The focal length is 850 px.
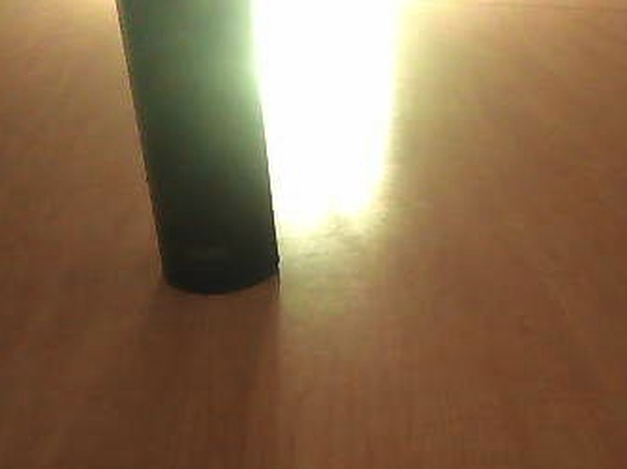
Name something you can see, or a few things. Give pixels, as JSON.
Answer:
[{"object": "tall black thermos cup", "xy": [194, 90]}]

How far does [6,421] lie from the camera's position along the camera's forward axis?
37.9 cm

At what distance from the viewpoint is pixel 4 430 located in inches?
14.62

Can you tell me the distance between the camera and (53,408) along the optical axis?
1.260 feet

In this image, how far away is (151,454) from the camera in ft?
1.133

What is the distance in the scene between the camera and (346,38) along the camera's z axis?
38.74 inches
